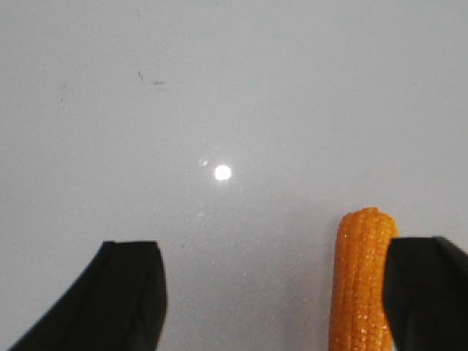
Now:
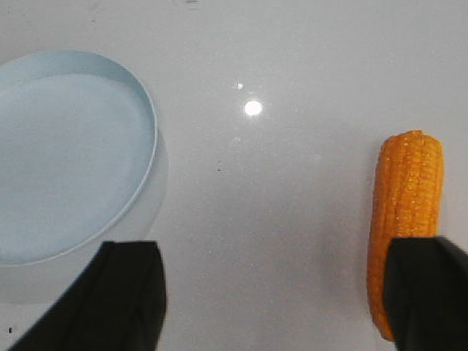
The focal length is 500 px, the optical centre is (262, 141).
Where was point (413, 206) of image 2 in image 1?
[370, 282]
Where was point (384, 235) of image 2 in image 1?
[343, 312]
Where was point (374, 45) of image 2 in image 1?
[331, 125]
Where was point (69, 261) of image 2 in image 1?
hidden
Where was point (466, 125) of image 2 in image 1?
[417, 202]
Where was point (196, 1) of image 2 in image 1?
[164, 82]
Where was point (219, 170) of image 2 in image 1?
[183, 247]
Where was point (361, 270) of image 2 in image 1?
[323, 347]
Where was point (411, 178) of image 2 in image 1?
[367, 255]
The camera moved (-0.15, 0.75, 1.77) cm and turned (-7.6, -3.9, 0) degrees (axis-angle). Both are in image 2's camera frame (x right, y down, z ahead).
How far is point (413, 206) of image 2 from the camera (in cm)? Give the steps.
Match in image 1: (370, 282)
Lens distortion: small
Corrected for the turn = (370, 282) rotated by (7.6, 3.9, 0) degrees = (403, 214)
Parallax in x = 403 - 413 = -10 px
Pixels from centre = 403 - 262 = 141 px
Depth = (focal length · move right - pixels from centre · move ahead) / parallax = (500 · (-0.15) - 141 · 1.77) / (-10) = (-75 - 249.57) / (-10) = -324.57 / (-10) = 32.5 cm
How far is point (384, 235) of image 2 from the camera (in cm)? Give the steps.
Match in image 1: (343, 312)
Lens distortion: small
Corrected for the turn = (343, 312) rotated by (7.6, 3.9, 0) degrees = (375, 242)
Parallax in x = 375 - 384 = -9 px, too small to triangulate
Depth ≈ 31.5 cm
